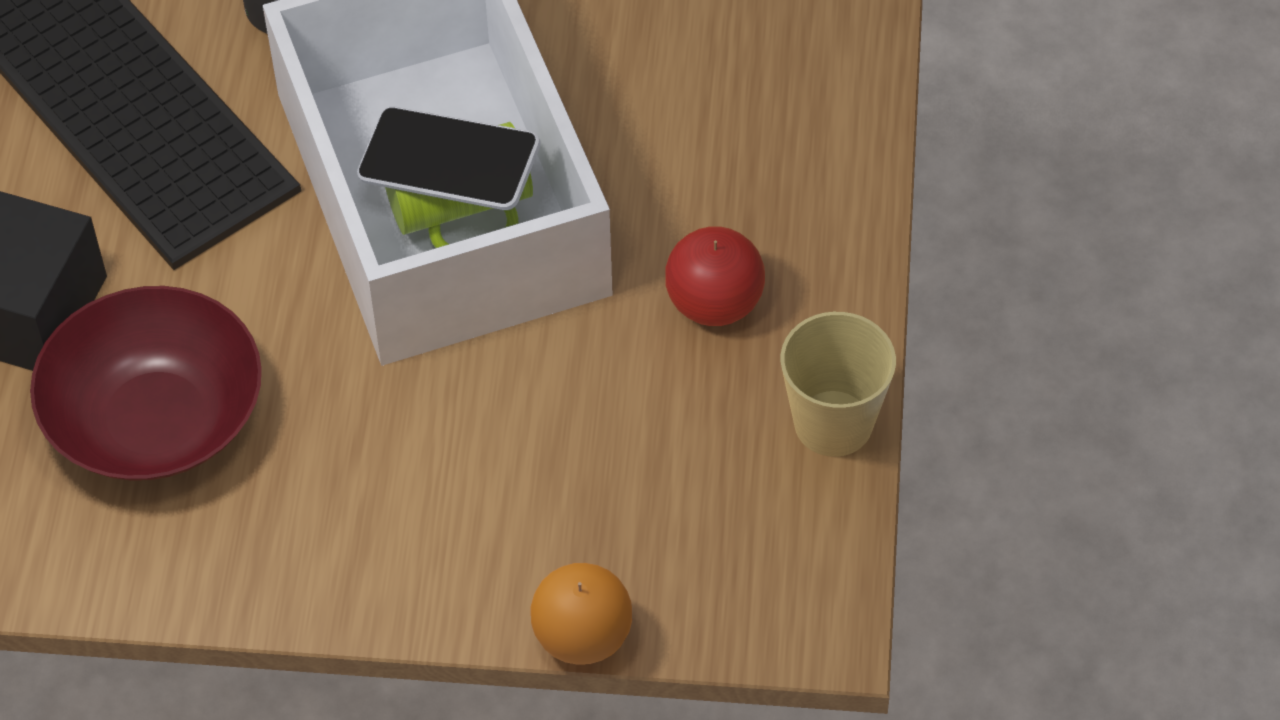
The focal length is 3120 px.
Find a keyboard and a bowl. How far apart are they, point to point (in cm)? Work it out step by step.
Keyboard: at (140, 122), depth: about 266.0 cm
Bowl: at (146, 382), depth: about 252.8 cm
Gap in the image plane: about 22.3 cm
Depth gap = 266.0 - 252.8 = 13.2 cm
Total distance = sqrt(gap in the image plane^2 + depth gap^2) = sqrt(22.3^2 + 13.2^2) = 25.9 cm
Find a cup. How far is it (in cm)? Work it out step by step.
Location: (836, 380)
Opposite edges: (805, 445), (855, 314)
Apparent size = sqrt((855 - 805)^2 + (445 - 314)^2) = 140 px
True size: about 11.2 cm
Distance from the camera = focal length * true size / apparent size = 3120 * 11.2 / 140 = 249.6 cm
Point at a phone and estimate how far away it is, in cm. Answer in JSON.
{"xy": [449, 157], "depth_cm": 252.0}
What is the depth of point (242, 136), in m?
2.650
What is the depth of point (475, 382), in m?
2.529
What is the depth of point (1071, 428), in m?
3.480
